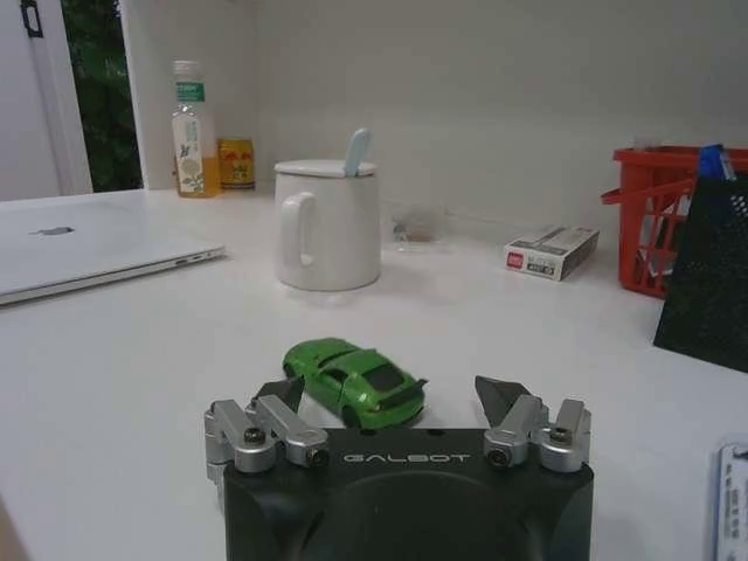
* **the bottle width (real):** 6 centimetres
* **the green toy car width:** 3 centimetres
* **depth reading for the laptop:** 43 centimetres
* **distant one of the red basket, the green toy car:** the red basket
